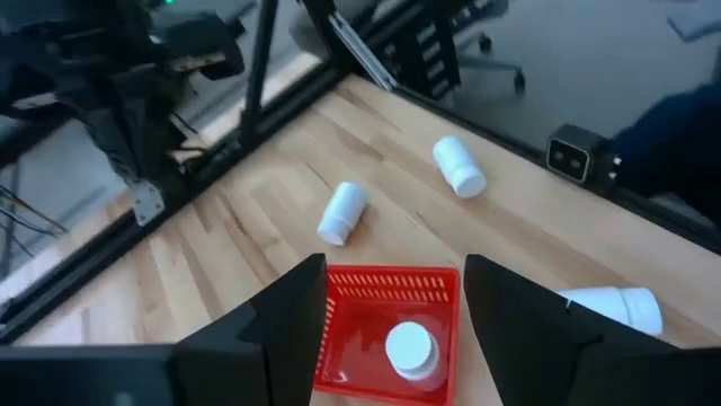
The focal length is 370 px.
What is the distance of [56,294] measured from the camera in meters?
0.563

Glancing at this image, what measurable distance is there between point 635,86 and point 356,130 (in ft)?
4.271

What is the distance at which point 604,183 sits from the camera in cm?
36.4

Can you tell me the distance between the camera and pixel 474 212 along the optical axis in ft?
1.334

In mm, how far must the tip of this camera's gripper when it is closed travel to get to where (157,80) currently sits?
258

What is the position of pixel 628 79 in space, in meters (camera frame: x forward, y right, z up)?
(1.356, 0.994, 0.478)

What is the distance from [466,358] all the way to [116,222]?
598 millimetres

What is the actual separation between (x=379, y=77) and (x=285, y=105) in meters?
0.174

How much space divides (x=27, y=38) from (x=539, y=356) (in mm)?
341

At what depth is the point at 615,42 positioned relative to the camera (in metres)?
1.490

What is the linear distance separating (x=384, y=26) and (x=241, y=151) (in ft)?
1.155

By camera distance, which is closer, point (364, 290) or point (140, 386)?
point (140, 386)

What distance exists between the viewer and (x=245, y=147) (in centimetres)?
62.1

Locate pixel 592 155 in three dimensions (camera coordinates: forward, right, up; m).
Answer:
(0.339, 0.214, 0.048)

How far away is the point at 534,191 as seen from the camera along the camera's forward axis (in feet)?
1.294

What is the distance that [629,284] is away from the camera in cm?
31.1

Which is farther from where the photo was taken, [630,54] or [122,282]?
[630,54]

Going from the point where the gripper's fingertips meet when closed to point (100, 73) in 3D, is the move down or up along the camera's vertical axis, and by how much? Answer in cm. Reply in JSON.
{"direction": "up", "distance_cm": 11.7}

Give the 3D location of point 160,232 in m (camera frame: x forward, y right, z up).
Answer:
(0.588, -0.329, -0.042)

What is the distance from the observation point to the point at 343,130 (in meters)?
0.577

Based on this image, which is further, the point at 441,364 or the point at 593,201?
the point at 593,201

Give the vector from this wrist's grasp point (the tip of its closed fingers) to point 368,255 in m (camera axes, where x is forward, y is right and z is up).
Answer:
(0.314, -0.004, -0.037)

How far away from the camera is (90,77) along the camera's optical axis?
0.864ft

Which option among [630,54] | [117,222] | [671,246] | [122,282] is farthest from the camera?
[630,54]

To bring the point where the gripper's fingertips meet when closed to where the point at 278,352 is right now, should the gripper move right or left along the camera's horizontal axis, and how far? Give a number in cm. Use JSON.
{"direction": "left", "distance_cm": 2.5}

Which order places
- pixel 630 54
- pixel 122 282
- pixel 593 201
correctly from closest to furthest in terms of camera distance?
pixel 593 201 → pixel 122 282 → pixel 630 54

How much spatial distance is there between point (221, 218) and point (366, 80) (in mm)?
335
